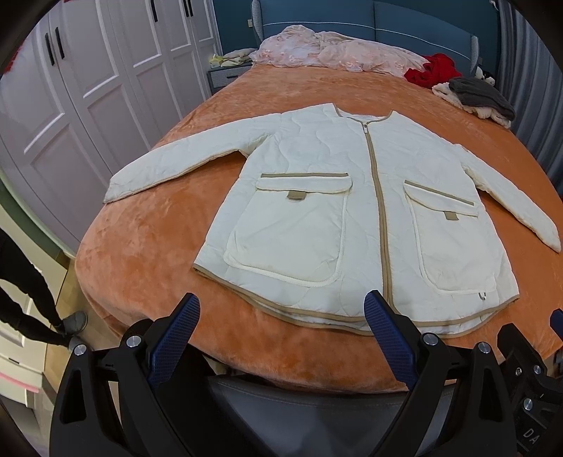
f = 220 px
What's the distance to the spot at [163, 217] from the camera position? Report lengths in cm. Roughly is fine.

Around 37 centimetres.

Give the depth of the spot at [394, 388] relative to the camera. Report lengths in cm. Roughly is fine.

About 19 centimetres.

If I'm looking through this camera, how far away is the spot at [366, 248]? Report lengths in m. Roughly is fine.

Looks like 0.28 metres.

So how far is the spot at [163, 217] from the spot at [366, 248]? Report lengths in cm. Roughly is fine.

Just about 35 centimetres.

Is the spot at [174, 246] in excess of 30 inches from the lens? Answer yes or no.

No

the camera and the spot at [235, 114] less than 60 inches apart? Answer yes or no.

Yes

